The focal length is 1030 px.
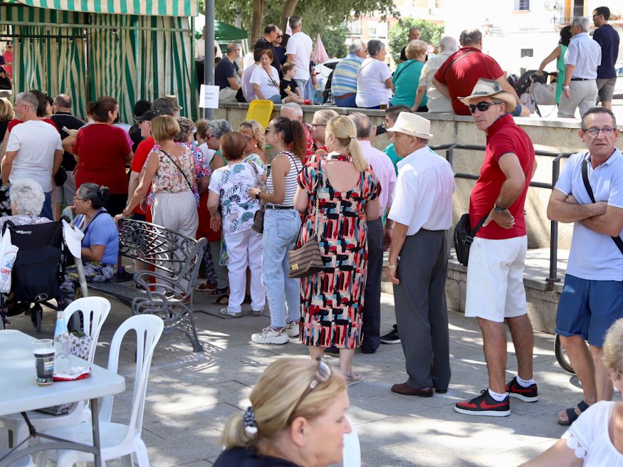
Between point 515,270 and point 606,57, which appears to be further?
point 606,57

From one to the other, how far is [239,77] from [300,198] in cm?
944

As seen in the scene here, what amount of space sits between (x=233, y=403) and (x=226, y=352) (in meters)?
1.23

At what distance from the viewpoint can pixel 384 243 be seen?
26.4 feet

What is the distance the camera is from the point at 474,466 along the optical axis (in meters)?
5.29

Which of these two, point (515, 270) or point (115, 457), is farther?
point (515, 270)

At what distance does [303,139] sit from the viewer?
7.88 meters

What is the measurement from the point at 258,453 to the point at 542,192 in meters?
8.07

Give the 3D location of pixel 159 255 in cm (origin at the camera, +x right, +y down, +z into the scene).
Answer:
(-116, 17, 791)

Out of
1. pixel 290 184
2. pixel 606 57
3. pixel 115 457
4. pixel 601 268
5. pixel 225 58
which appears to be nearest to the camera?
pixel 115 457

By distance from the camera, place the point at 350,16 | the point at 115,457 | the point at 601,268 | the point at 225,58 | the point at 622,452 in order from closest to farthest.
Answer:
the point at 622,452
the point at 115,457
the point at 601,268
the point at 225,58
the point at 350,16

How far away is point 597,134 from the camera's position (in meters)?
5.45

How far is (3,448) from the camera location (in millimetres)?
4377

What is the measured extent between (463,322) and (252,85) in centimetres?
601

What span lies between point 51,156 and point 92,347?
599 centimetres

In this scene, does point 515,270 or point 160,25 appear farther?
point 160,25

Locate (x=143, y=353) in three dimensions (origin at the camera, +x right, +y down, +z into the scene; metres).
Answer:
(-0.73, 0.52, 4.52)

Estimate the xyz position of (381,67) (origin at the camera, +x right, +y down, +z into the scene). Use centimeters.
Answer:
(86, -204, 1248)

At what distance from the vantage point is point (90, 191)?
7723 millimetres

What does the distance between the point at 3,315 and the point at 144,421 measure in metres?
1.77

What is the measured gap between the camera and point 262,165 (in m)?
8.29

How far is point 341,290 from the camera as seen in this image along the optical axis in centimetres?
658

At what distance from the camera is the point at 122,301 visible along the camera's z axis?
757 centimetres
